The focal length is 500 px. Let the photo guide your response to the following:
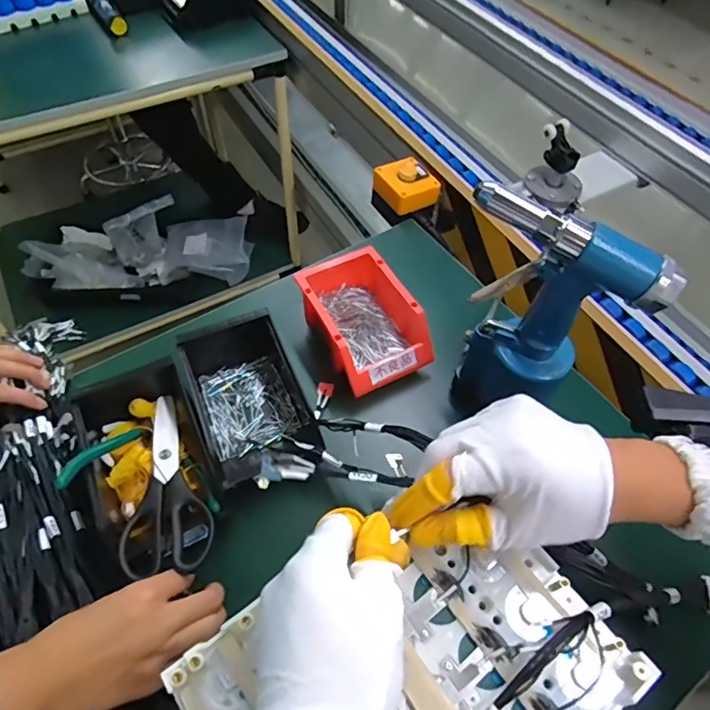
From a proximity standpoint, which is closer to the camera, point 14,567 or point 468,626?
point 468,626

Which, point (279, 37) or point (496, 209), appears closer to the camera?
point (496, 209)

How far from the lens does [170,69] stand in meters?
1.11

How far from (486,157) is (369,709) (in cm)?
162.5

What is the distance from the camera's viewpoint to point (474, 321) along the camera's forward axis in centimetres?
75.2

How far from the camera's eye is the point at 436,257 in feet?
2.47

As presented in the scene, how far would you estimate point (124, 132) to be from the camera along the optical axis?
202.3cm

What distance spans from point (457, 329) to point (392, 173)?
0.851 feet

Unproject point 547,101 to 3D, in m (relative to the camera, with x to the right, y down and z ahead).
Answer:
(0.460, -0.607, 1.198)

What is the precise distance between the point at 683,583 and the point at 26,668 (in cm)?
53.8

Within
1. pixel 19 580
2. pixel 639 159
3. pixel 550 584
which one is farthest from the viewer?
pixel 639 159

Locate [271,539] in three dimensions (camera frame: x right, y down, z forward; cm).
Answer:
(-8.1, 17.8, 48.2)

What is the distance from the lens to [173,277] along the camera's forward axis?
60.76 inches

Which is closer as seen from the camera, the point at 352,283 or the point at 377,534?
the point at 377,534

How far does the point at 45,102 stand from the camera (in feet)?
3.63

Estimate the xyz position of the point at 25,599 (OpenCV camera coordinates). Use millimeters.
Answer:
(-279, 207, 425)

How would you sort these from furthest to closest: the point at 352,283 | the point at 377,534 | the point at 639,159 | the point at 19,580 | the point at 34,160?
1. the point at 34,160
2. the point at 639,159
3. the point at 352,283
4. the point at 19,580
5. the point at 377,534

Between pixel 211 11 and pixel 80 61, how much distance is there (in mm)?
313

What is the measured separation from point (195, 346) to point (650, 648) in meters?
0.54

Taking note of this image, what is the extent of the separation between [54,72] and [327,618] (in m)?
1.30

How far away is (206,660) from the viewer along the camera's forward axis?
0.976ft

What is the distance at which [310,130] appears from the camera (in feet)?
5.25

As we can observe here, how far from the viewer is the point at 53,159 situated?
205.9 cm
